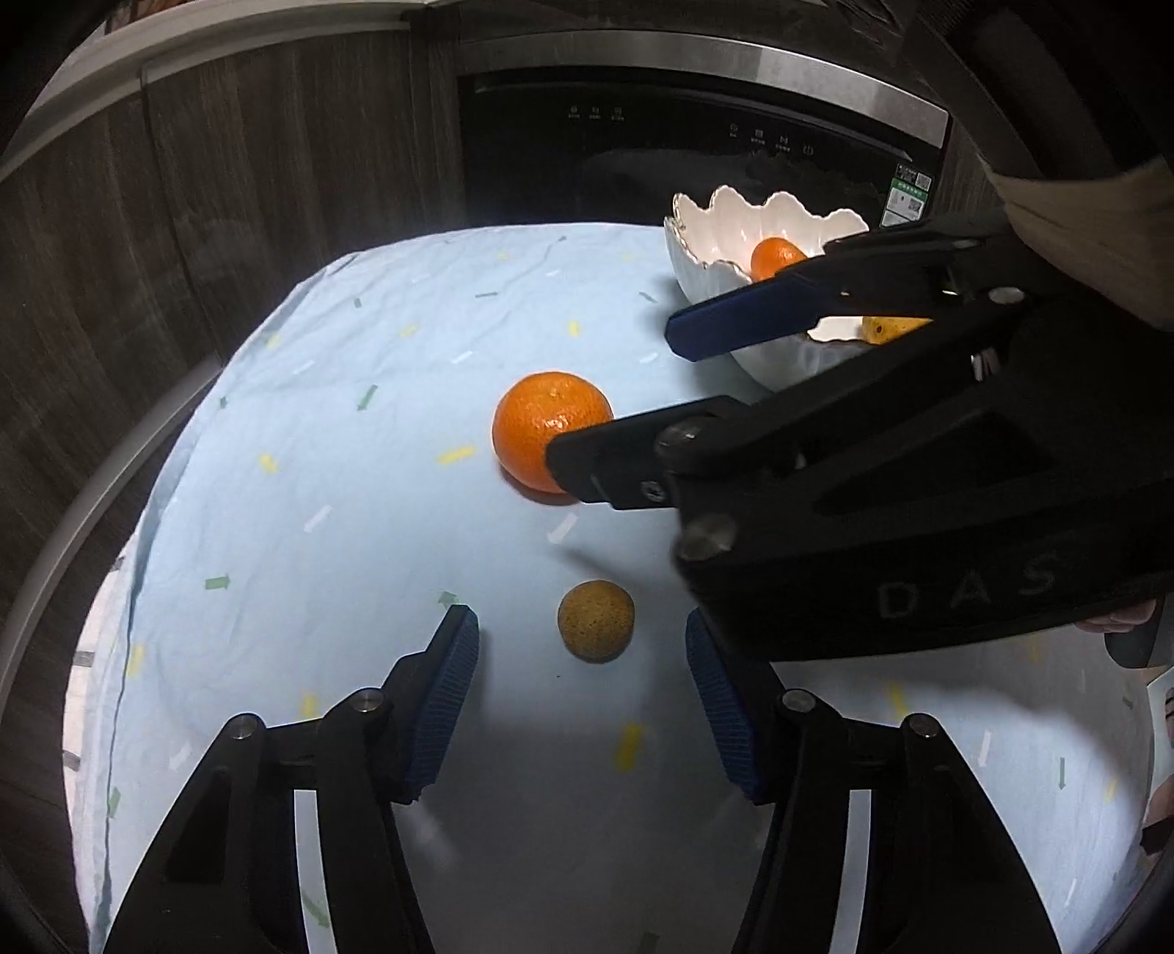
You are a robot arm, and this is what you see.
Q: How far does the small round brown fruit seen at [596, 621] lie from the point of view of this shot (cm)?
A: 12.0
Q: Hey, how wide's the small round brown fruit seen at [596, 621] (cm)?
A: 2.2
